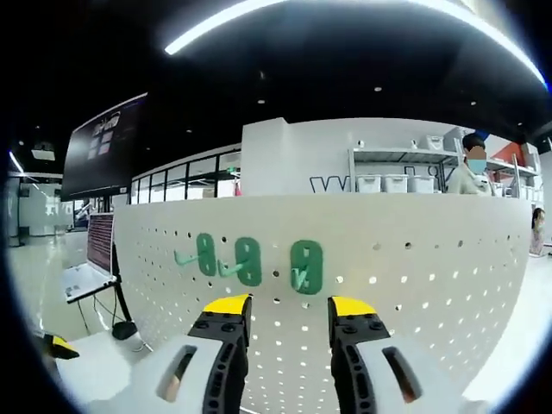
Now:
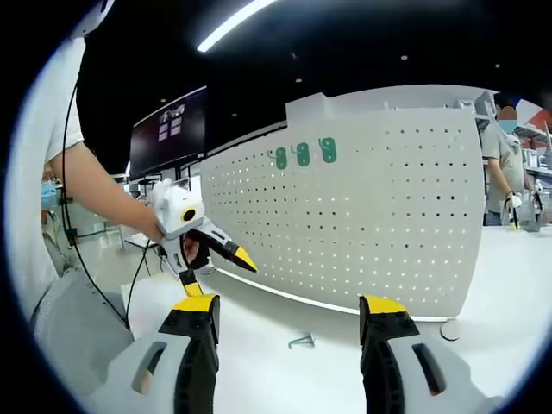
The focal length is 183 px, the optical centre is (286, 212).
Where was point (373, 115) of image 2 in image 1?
[422, 200]
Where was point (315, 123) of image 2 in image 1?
[281, 197]
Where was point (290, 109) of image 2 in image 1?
[247, 131]
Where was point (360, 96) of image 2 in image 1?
[323, 124]
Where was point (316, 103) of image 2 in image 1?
[275, 129]
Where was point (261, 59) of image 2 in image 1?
[228, 74]
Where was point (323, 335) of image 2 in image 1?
out of view
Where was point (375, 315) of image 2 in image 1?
on the gripper
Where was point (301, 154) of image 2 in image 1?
[244, 262]
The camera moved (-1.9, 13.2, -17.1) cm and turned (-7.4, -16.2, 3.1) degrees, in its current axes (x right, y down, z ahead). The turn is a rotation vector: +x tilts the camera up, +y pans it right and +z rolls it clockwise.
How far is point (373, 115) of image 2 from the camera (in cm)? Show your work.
In image 1: (422, 200)
Lens distortion: too large to triangulate
Depth by eye: about 24.2 cm
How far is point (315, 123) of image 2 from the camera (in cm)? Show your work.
In image 1: (281, 197)
Lens distortion: too large to triangulate
Depth by eye: about 30.3 cm
